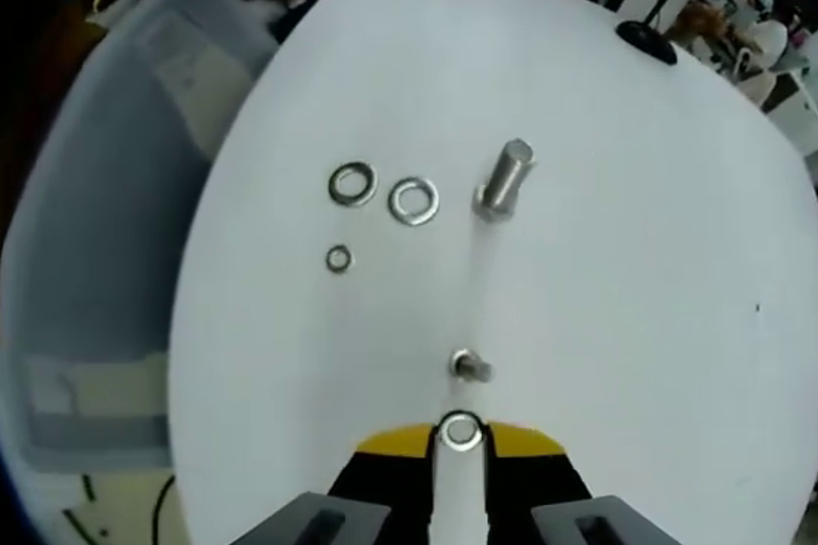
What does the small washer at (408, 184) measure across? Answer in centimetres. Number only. 3
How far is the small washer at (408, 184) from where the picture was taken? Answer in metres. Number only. 0.21
